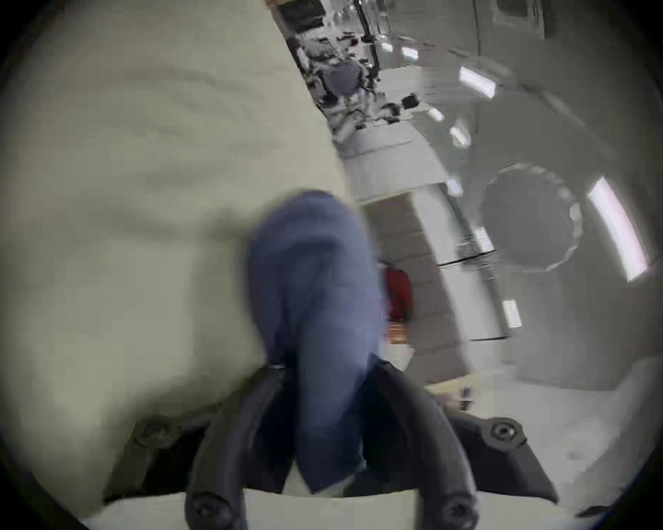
From the camera, how far is the surface at 400,132?
Approximately 3.16m.
What is the distance between the camera and the surface at 415,157?
Approximately 2.83m.
Estimate the camera's range to the surface at 442,179.
Approximately 2.56m.
Length of the straight line joining the surface at 360,161 and the surface at 413,307?
Approximately 2.90m.
Please identify which of the surface at 360,161 and the surface at 451,344 is nearest the camera.
The surface at 451,344.
